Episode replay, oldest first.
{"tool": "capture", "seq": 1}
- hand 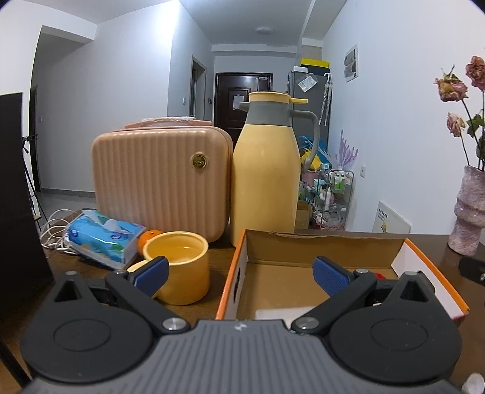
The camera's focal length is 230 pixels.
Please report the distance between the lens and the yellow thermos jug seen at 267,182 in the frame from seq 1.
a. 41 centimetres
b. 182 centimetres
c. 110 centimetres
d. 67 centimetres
a. 41 centimetres
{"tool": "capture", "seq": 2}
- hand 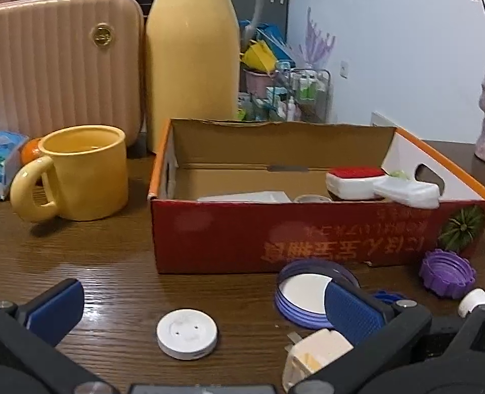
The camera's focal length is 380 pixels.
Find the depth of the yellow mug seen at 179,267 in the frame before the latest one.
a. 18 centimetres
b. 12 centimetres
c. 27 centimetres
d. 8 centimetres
c. 27 centimetres
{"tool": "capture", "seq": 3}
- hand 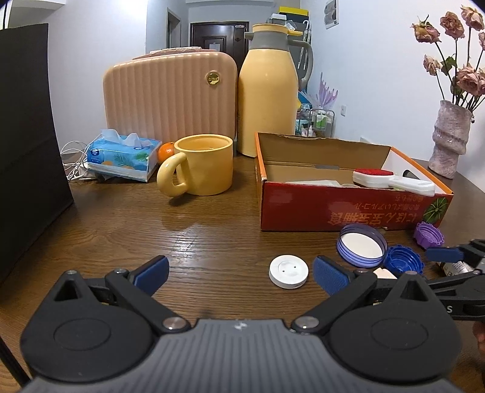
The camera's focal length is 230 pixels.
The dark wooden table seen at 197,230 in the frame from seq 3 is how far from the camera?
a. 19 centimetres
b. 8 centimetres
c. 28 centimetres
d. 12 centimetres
c. 28 centimetres
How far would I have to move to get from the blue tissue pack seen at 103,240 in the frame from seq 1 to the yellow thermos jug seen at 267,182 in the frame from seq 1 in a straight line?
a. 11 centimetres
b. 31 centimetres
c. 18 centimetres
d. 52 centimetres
b. 31 centimetres
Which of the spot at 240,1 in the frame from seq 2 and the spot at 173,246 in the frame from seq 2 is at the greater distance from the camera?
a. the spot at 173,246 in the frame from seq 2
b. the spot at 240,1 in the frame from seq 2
b. the spot at 240,1 in the frame from seq 2
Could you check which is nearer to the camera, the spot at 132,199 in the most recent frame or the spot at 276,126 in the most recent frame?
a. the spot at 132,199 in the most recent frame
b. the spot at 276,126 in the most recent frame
a. the spot at 132,199 in the most recent frame
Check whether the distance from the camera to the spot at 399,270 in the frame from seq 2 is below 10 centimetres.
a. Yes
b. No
b. No
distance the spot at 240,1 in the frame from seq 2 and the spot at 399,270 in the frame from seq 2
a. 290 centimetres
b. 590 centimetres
a. 290 centimetres
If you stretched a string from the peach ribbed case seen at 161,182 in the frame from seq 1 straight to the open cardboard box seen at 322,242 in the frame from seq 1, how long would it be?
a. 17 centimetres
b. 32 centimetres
b. 32 centimetres
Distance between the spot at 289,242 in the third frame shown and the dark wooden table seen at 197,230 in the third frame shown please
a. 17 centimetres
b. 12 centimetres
b. 12 centimetres
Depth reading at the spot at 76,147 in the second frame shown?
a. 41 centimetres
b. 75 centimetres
a. 41 centimetres
